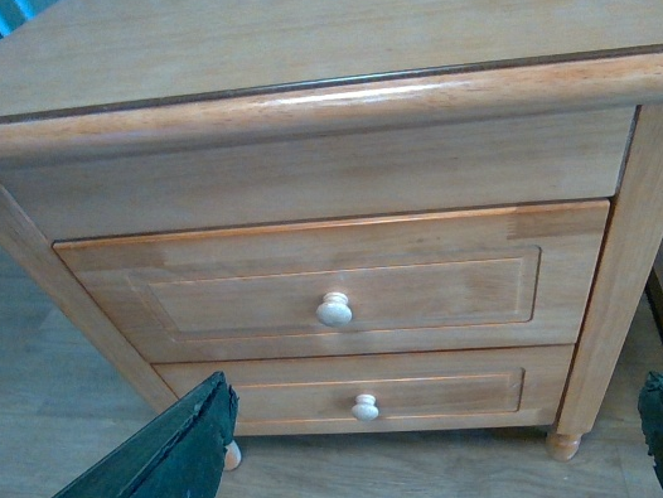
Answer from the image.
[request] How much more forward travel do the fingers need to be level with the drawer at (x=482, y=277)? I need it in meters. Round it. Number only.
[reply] 0.23
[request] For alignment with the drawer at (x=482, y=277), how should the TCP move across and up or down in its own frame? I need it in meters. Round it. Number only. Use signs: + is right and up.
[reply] (0.06, -0.11)
